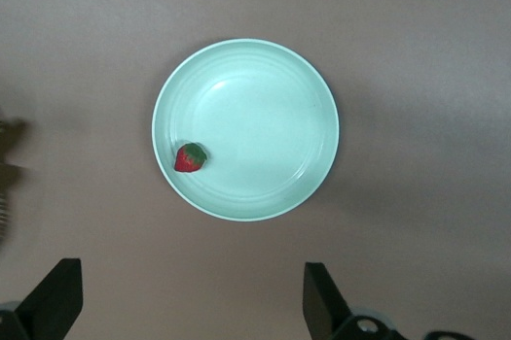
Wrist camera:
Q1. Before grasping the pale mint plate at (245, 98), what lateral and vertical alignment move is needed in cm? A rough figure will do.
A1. right: 4 centimeters and up: 9 centimeters

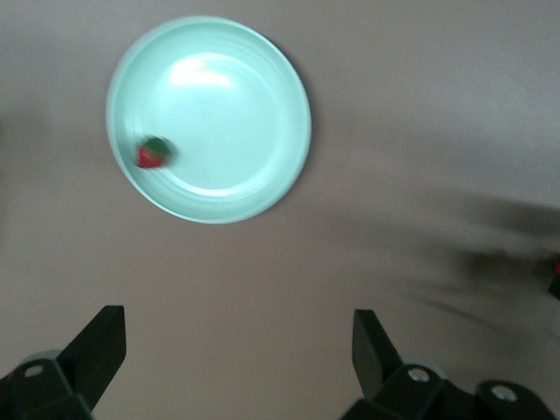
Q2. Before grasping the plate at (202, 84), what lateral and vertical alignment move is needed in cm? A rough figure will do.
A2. left: 5 centimeters and up: 14 centimeters

